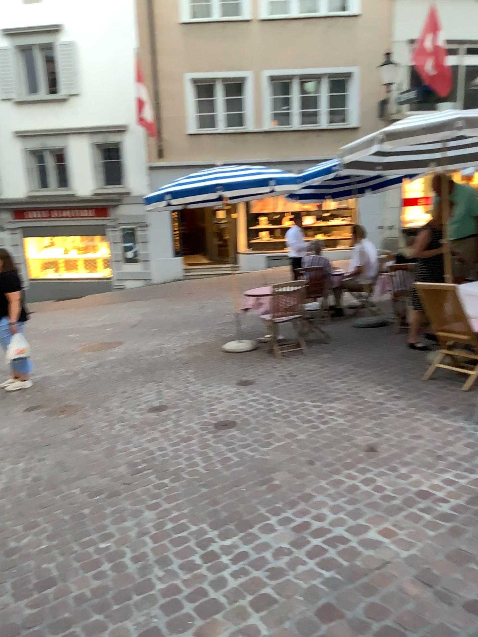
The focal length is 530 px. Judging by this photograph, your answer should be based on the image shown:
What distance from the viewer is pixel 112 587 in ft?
7.64

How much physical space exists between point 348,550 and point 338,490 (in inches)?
22.5

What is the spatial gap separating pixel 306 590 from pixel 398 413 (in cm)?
214

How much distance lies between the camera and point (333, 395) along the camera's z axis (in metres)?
4.60

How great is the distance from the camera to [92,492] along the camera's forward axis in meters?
3.27

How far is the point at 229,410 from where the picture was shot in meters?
4.51

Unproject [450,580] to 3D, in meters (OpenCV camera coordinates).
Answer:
(0.85, 1.07, 2.12)

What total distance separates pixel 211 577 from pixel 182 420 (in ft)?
6.92

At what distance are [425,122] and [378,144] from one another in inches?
16.9

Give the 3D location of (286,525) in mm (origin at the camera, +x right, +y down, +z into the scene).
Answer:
(241, 1068, 2654)

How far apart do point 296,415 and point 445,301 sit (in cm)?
165

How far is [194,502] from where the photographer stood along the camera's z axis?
3002 millimetres

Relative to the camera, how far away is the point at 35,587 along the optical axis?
239 centimetres

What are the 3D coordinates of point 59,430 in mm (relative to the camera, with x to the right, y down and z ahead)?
(-1507, 1007, 4492)

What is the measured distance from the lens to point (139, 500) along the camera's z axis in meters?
3.10

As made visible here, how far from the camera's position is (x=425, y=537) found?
2404mm

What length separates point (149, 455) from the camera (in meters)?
3.74
